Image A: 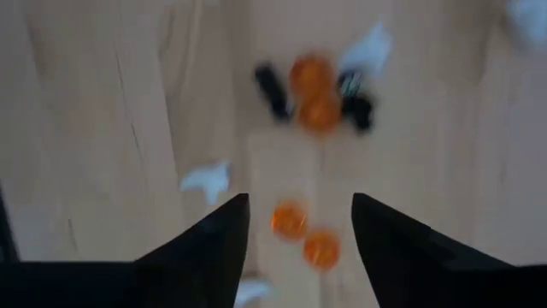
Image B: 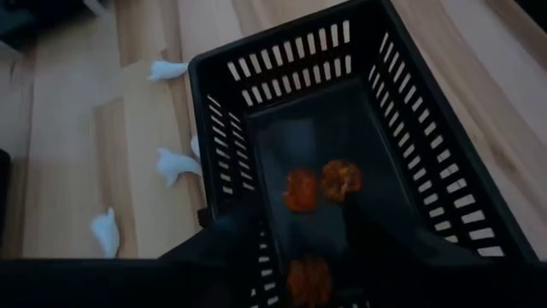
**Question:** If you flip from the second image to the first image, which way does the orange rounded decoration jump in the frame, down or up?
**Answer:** down

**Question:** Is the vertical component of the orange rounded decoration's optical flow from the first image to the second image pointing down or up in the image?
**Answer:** up

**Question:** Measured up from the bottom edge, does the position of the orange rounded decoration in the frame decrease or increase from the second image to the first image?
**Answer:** decrease

